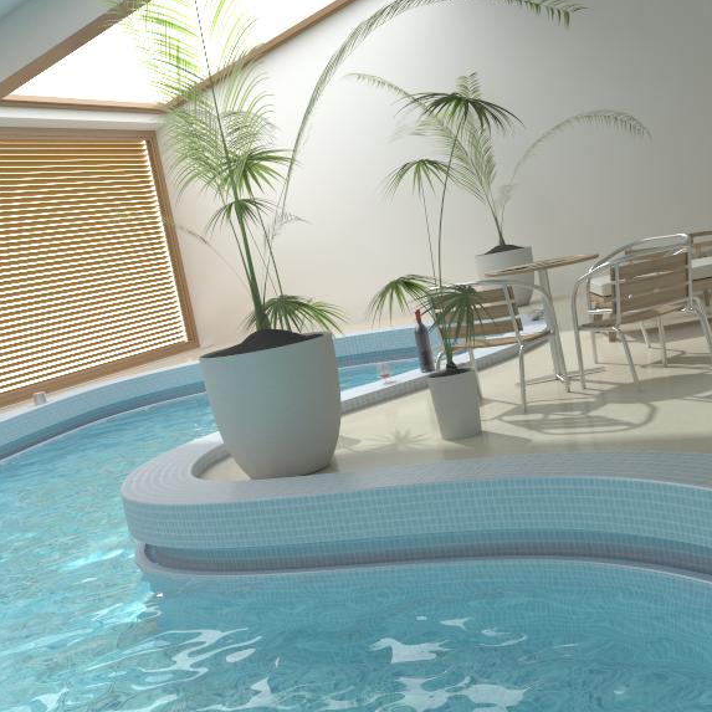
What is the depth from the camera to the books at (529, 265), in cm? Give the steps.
Edges: (507, 270), (553, 263)
True size parallel to the image plane ≈ 28.5 cm
Size in pixels = √((553 - 507)² + (270 - 263)²) = 47 px
Focal length ≈ 1100 px
Depth = focal length × true size / size in pixels = 1100 × 28.5 / 47 = 667.0 cm
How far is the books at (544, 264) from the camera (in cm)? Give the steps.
Edges: (516, 267), (566, 260)
True size parallel to the image plane ≈ 30.4 cm
Size in pixels = √((566 - 516)² + (267 - 260)²) = 50 px
Depth = focal length × true size / size in pixels = 1100 × 30.4 / 50 = 668.8 cm
